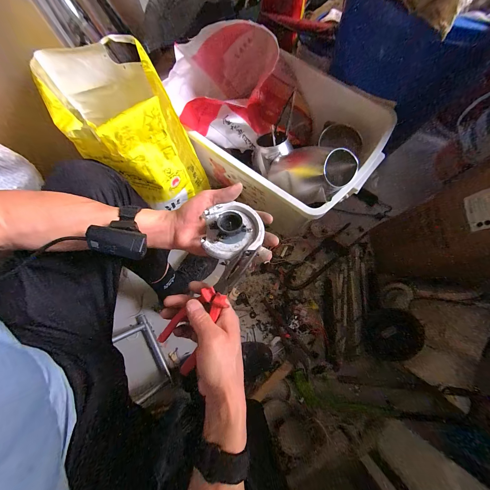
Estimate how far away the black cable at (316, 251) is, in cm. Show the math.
Endpoints: (283, 282), (350, 224)
Physical size ≈ 31.2 cm
Size in pixels = √((350 − 283)² + (282 − 224)²) = 89 px
Focal length ≈ 210 px
Distance from the camera = focal length × physical size / size in pixels = 210 × 31.2 / 89 = 73.6 cm
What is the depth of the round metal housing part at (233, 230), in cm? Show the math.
Endpoints: (201, 240), (263, 240)
Physical size ≈ 9.2 cm
Size in pixels = 263 − 201 = 62 px
Distance from the camera = focal length × physical size / size in pixels = 210 × 9.2 / 62 = 31.2 cm
